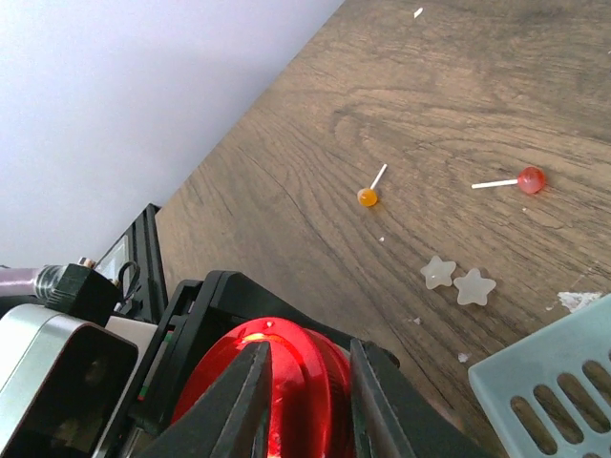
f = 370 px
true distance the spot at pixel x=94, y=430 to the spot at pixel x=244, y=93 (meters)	0.57
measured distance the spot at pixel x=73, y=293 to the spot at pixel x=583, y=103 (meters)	0.28
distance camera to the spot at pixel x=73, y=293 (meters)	0.12
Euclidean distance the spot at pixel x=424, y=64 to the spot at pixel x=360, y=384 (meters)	0.34
